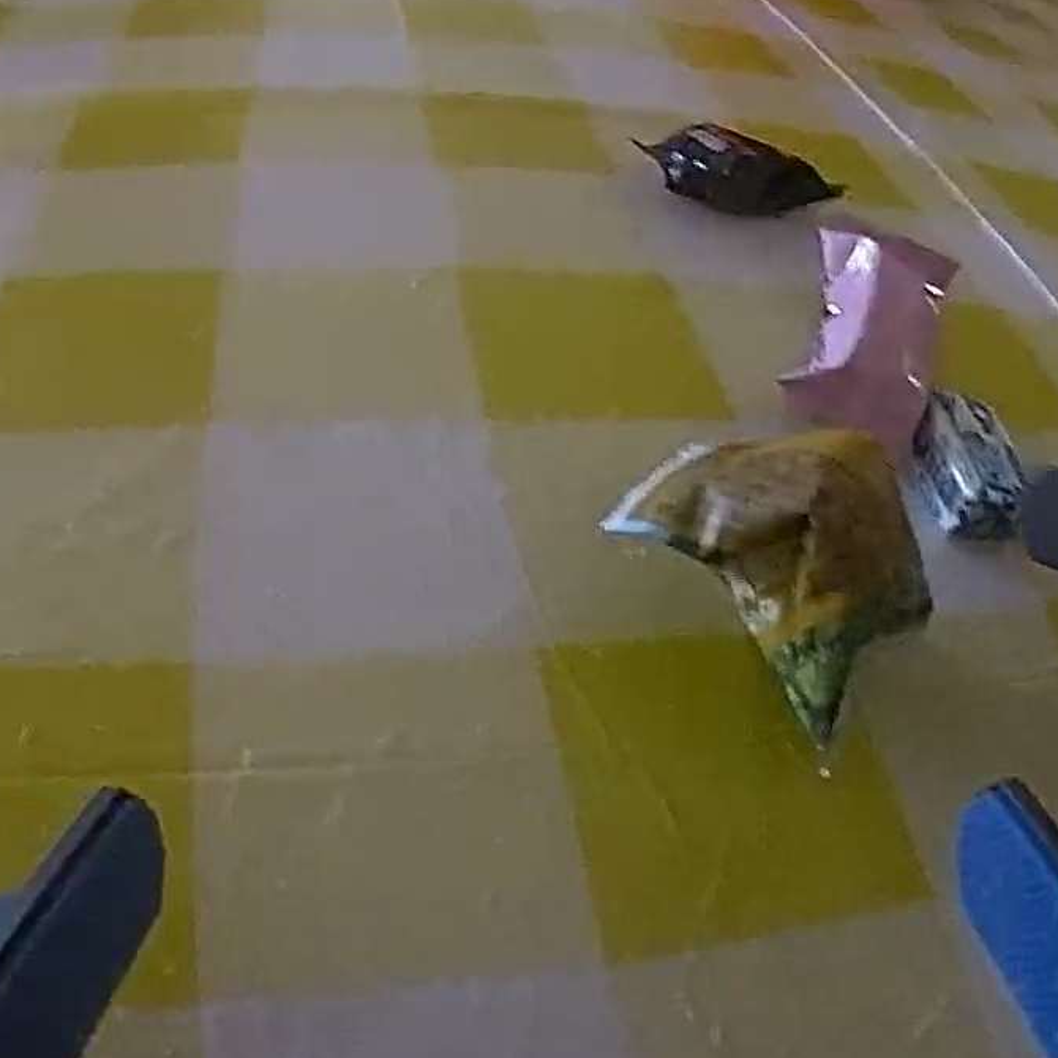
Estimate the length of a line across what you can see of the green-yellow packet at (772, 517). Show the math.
Physical span: about 4.5 cm
Opposite edges: (705, 449), (890, 637)
Span in the image = sqrt((890 - 705)^2 + (637 - 449)^2) = 264 px
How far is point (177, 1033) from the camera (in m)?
0.110
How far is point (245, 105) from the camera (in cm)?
28.0
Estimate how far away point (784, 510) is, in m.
0.150
